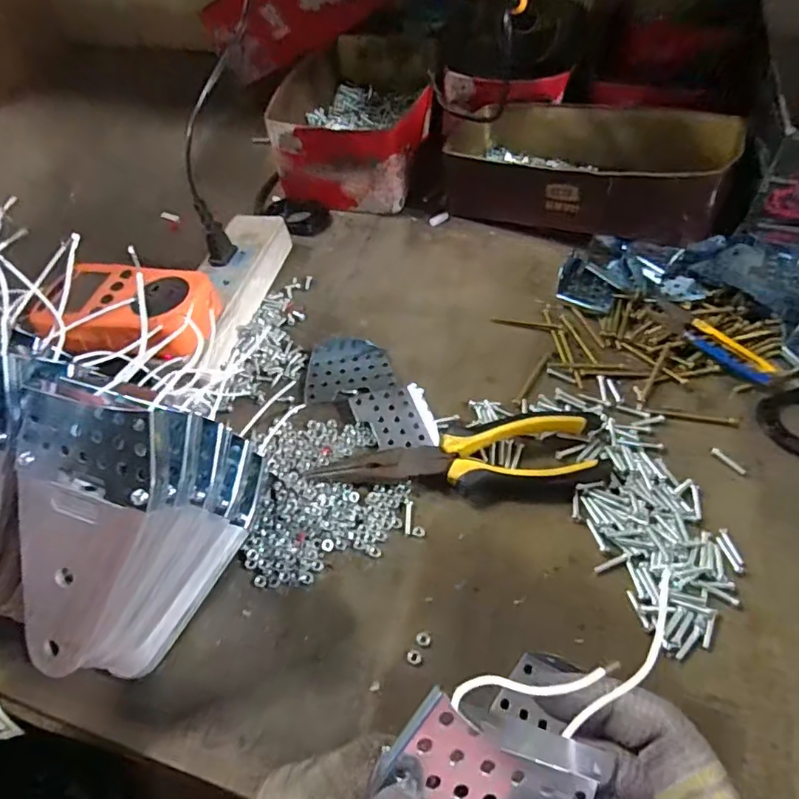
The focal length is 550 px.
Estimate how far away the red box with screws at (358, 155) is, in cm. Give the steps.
Opposite edges: (348, 35), (348, 211)
Actual span parallel to the image plane: about 18.9 cm
Span in the image = 211 - 35 = 176 px
Depth = focal length * actual span / span in the image = 550 * 18.9 / 176 = 59.1 cm
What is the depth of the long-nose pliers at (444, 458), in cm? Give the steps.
Opposite edges: (306, 477), (603, 460)
Actual span parallel to the image plane: about 19.5 cm
Span in the image = sqrt((603 - 306)^2 + (477 - 460)^2) = 297 px
Depth = focal length * actual span / span in the image = 550 * 19.5 / 297 = 36.1 cm
